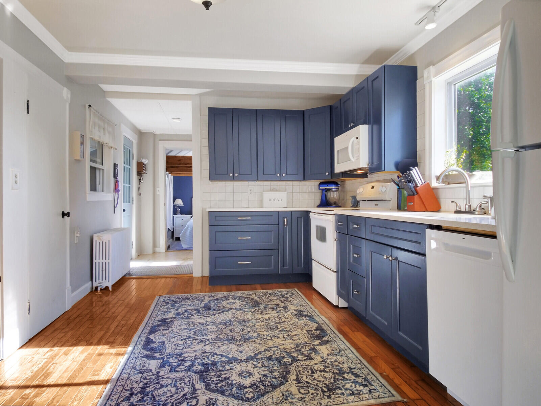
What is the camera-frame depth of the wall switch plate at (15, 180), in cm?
239.0
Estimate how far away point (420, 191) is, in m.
2.704
